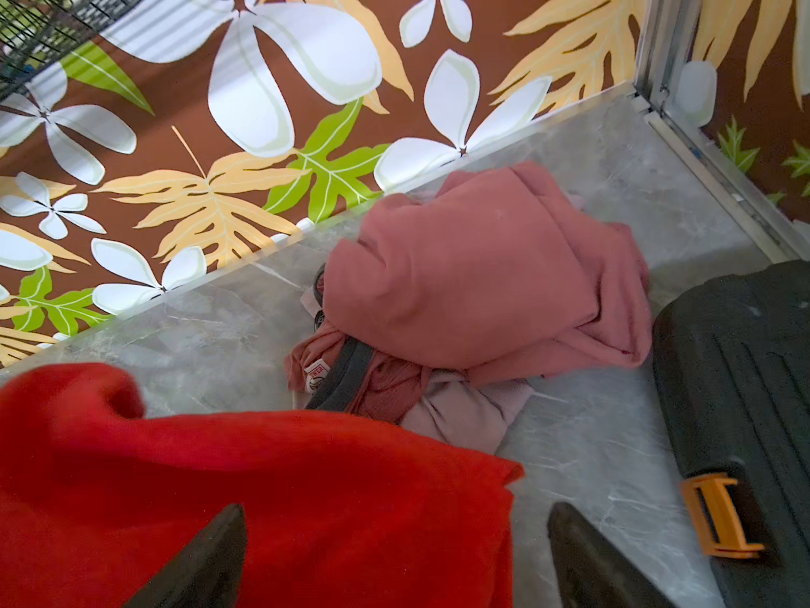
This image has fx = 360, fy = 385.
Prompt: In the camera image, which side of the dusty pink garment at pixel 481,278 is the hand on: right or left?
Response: Left.

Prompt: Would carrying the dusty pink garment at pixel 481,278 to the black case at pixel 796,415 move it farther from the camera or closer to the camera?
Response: Closer.

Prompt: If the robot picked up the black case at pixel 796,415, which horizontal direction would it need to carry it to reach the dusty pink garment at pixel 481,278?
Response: Left.

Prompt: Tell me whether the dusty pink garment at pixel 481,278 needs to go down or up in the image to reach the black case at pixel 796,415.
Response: Down.

